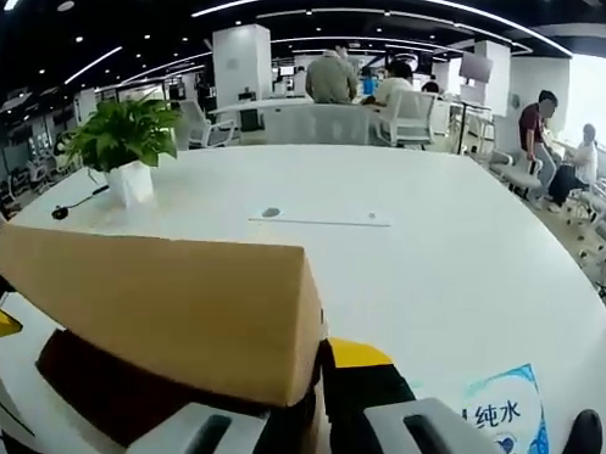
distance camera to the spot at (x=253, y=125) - 161.4 inches.
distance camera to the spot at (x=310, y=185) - 26.1 inches.
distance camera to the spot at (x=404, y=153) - 35.2 inches.
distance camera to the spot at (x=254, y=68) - 170.8 inches.
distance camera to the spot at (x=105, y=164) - 20.7 inches.
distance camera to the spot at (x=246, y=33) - 155.3 inches.
